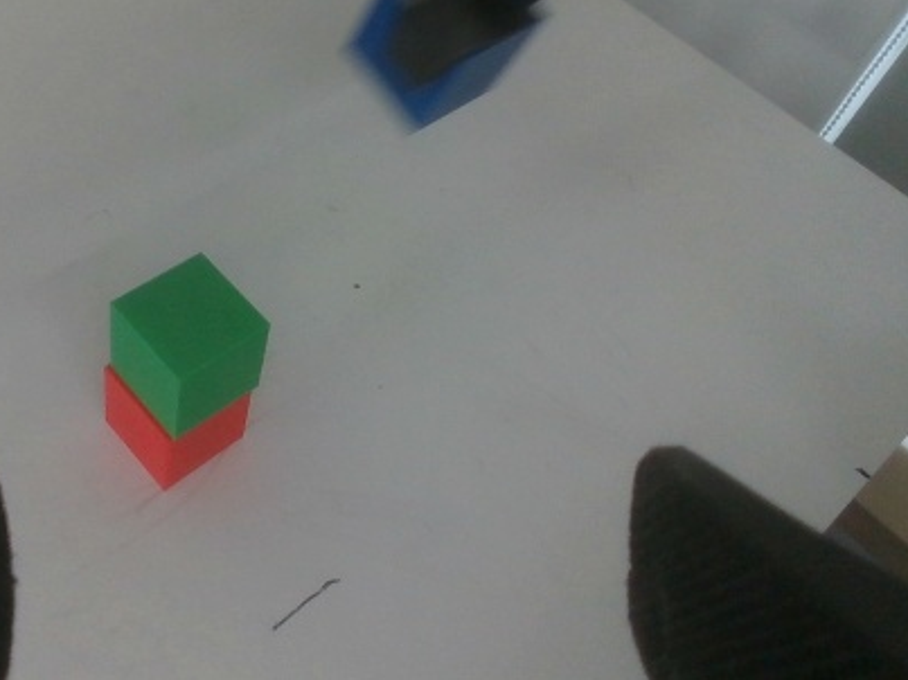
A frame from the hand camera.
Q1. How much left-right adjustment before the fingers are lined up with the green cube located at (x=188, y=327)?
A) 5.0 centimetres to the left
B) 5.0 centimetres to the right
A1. A) 5.0 centimetres to the left

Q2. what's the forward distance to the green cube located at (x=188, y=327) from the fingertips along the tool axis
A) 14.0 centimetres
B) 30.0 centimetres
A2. B) 30.0 centimetres

